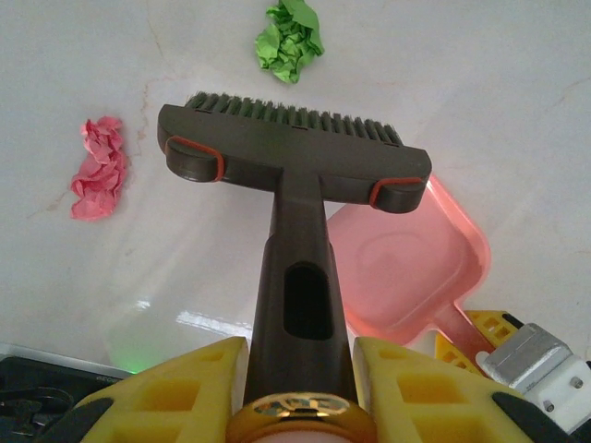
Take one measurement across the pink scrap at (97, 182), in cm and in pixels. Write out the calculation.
True size ≈ 8.0 cm
Endpoints: (90, 220), (110, 116)
Size in pixels = √((110 - 90)² + (220 - 116)²) = 106 px
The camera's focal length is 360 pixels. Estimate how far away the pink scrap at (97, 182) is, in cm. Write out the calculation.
Distance from the camera = focal length × true size / size in pixels = 360 × 8.0 / 106 = 27.2 cm
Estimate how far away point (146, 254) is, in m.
0.300
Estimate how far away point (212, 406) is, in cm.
6.3
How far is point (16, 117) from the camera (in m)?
0.277
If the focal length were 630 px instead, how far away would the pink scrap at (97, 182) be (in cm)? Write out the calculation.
Distance from the camera = focal length × true size / size in pixels = 630 × 8.0 / 106 = 47.5 cm
